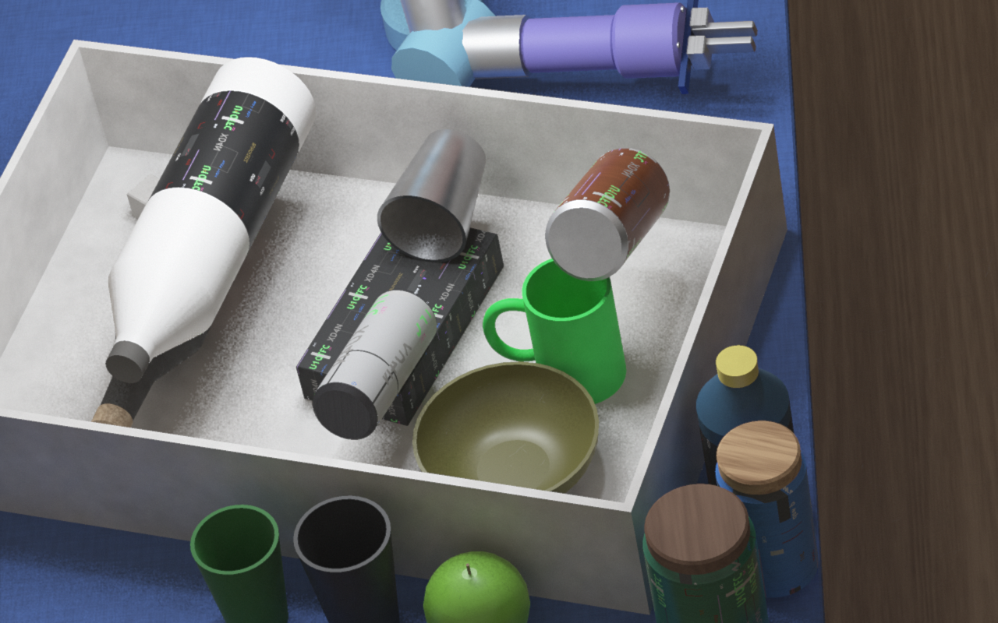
Of the bottle at x=206, y=211 and pixel x=925, y=277, the one in front from the camera's view is the bottle at x=206, y=211.
Of the jar at x=703, y=558 and pixel x=943, y=24, the one in front from the camera's view is the jar at x=703, y=558.
In camera coordinates, pixel x=329, y=241 has a depth of 3.31 m.
The mug at x=567, y=329 appears at a camera distance of 3.08 m.
